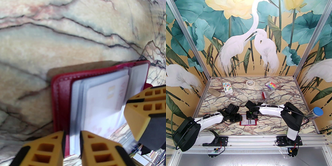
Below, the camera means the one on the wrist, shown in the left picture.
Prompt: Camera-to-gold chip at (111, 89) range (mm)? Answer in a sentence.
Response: The z-distance from the camera to the gold chip at (111, 89) is 95 mm.

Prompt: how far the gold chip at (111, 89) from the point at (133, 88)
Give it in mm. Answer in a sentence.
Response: The distance of the gold chip at (111, 89) from the point at (133, 88) is about 52 mm.

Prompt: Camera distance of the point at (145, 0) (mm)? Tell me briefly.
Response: The point at (145, 0) is at a depth of 107 mm.

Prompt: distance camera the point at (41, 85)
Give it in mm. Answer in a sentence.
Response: The distance from the camera to the point at (41, 85) is 67 mm.

